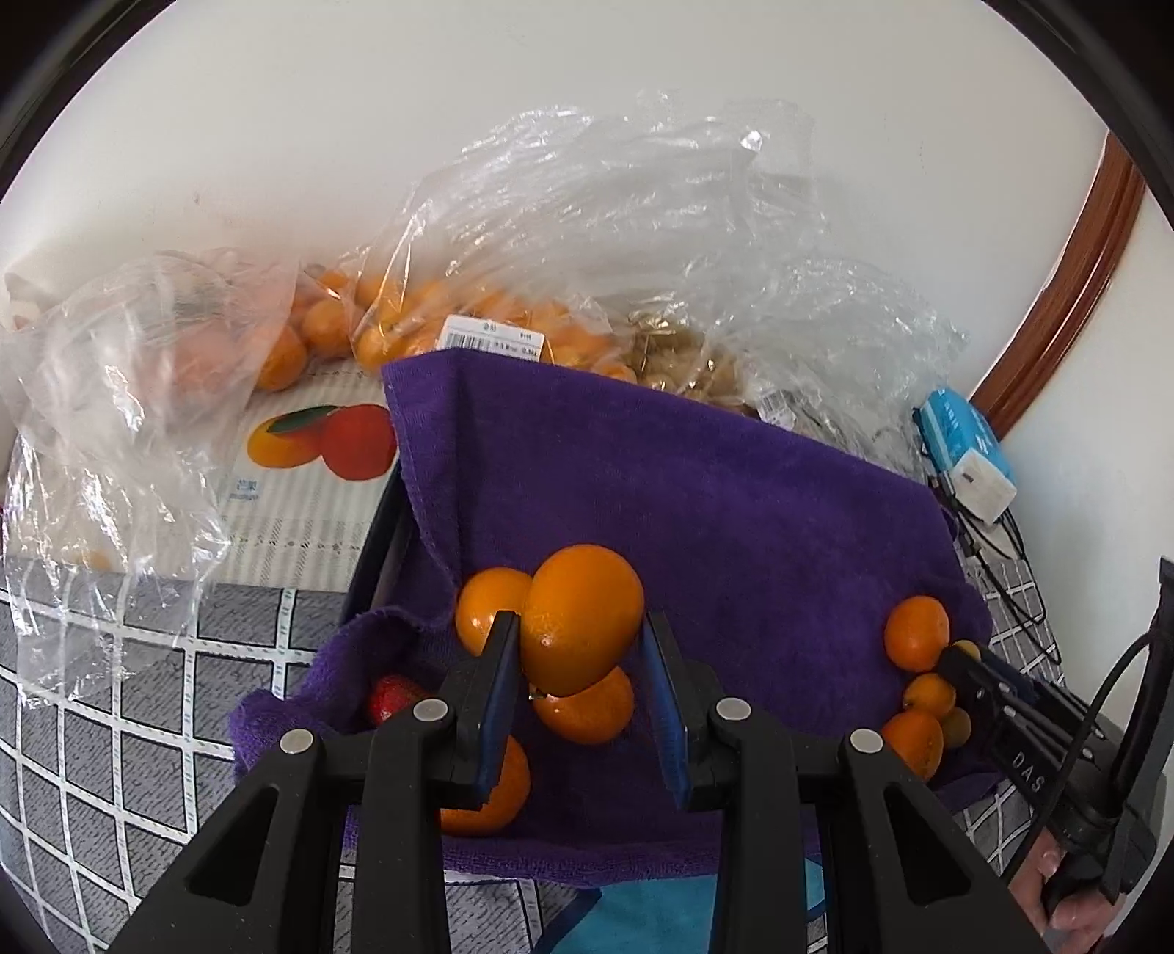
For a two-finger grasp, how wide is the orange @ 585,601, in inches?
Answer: 1.2
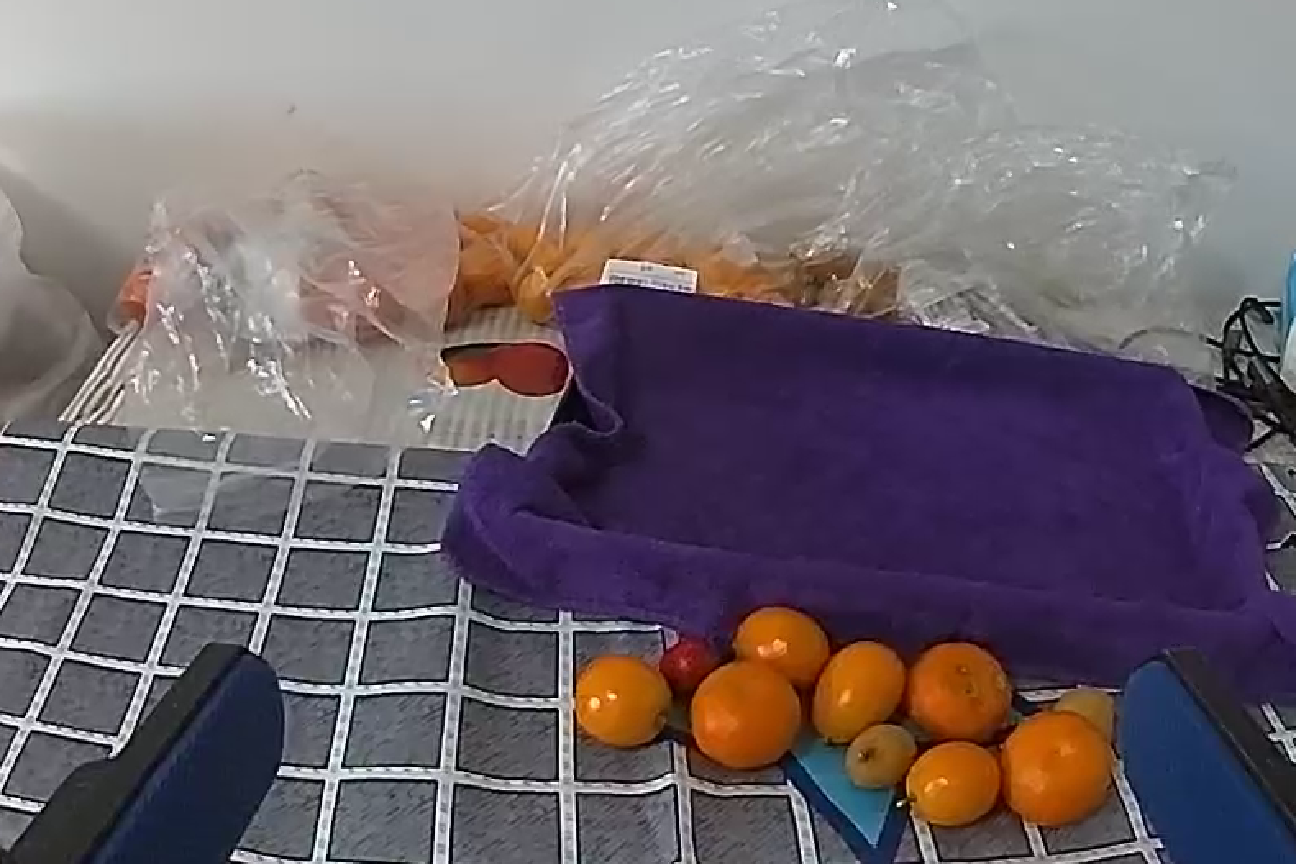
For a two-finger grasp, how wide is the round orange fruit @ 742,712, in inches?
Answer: 1.6
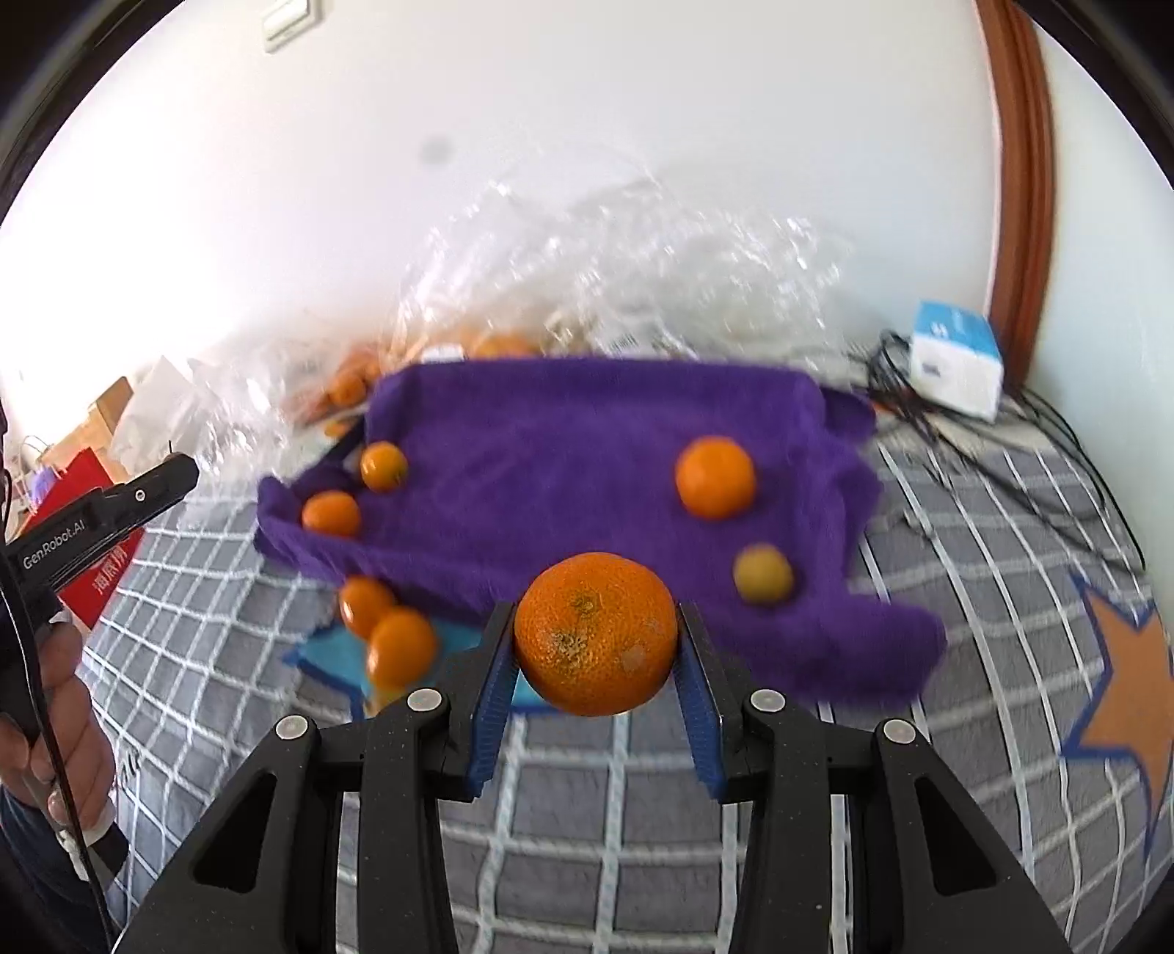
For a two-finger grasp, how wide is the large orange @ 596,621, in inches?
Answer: 1.4
